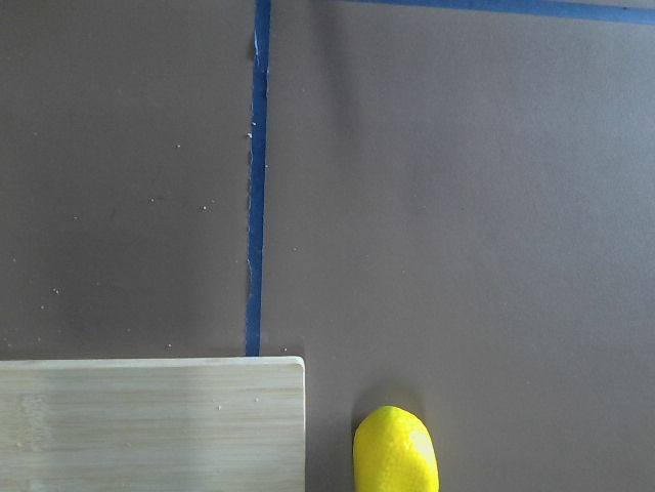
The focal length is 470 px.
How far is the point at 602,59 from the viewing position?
32.5 cm

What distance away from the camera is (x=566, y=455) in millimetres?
343

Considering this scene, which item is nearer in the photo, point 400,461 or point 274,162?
point 400,461

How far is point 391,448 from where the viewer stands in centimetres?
29.1

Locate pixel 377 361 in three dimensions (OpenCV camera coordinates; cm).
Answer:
(3.4, 8.1, 32.9)

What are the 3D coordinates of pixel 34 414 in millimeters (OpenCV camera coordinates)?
(-188, 109, 301)

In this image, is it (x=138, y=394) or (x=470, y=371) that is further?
(x=470, y=371)

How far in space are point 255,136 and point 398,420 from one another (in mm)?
206

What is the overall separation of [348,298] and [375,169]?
0.294 feet

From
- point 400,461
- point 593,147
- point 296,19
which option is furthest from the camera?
point 593,147

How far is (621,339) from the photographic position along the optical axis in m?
0.341

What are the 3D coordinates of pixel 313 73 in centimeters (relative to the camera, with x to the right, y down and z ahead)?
(-0.9, -11.3, 31.2)

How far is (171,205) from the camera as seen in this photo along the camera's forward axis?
12.28 inches

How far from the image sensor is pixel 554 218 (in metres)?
0.331

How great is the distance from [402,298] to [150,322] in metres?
0.171

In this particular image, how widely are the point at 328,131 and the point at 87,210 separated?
0.166m

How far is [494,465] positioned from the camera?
1.113ft

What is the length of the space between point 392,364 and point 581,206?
173 mm

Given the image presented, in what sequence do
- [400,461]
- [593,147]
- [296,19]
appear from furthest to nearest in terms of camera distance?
1. [593,147]
2. [296,19]
3. [400,461]

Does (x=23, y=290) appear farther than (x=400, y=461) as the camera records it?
Yes

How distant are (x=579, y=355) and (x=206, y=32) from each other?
0.340 metres

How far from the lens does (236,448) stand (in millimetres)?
313

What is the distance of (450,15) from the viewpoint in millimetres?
315
